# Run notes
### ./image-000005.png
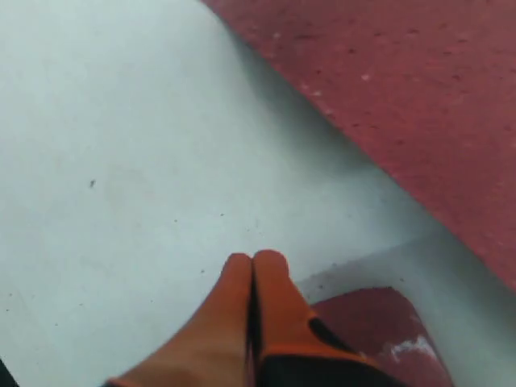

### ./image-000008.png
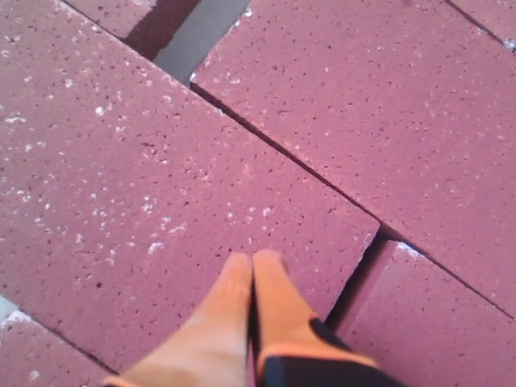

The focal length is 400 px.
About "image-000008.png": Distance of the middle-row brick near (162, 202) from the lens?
17.8 centimetres.
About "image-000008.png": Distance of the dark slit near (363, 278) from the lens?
Looks like 18.6 centimetres.
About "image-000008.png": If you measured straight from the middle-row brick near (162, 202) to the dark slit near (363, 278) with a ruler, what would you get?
They're about 9.9 centimetres apart.
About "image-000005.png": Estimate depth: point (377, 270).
Point (377, 270) sits about 19.9 centimetres away.
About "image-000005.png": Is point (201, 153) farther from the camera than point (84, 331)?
no
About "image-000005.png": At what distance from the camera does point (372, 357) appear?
Its depth is about 16.0 centimetres.
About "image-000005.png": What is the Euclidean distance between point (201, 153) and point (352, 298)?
Approximately 10.5 centimetres.
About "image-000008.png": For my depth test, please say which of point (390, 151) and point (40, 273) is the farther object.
Point (390, 151).
